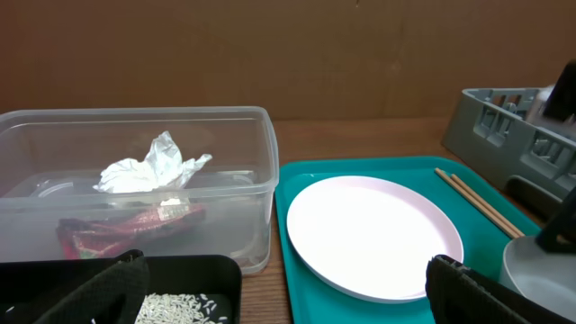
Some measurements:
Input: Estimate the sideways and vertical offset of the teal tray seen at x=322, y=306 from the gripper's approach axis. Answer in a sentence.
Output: To line the gripper up with the teal tray seen at x=322, y=306 in its own frame, it should move 0.031 m right and 0.160 m down.
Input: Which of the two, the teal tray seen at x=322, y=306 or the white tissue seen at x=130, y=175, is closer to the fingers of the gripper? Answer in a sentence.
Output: From the fingertips, the nearer of the teal tray seen at x=322, y=306 and the white tissue seen at x=130, y=175 is the teal tray.
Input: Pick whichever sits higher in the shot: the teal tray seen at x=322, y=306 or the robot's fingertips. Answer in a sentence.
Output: The robot's fingertips are higher in the shot.
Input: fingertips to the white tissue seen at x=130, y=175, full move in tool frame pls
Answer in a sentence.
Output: Measured from the fingertips in gripper coordinates, the white tissue seen at x=130, y=175 lies 0.184 m left, 0.091 m down and 0.227 m forward.
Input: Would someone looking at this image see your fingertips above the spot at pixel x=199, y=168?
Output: No.
